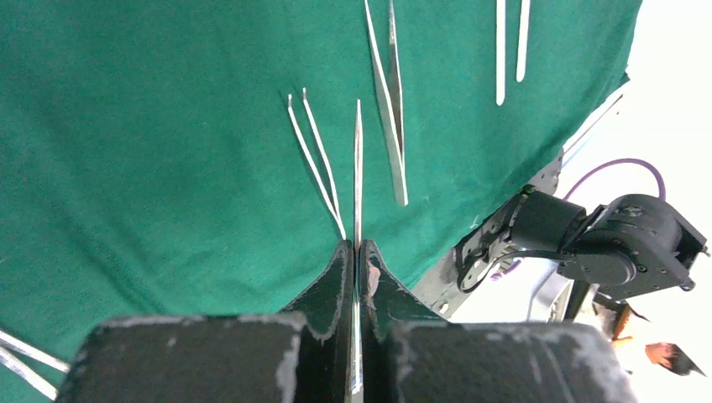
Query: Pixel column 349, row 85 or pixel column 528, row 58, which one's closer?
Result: pixel column 349, row 85
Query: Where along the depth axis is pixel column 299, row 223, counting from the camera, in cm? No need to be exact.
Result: 20
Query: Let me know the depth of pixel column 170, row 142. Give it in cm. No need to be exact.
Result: 14
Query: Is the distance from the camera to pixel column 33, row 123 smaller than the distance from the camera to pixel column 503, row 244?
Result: yep
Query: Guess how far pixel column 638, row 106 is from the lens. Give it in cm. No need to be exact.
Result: 53
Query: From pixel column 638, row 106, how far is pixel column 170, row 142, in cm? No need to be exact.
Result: 63
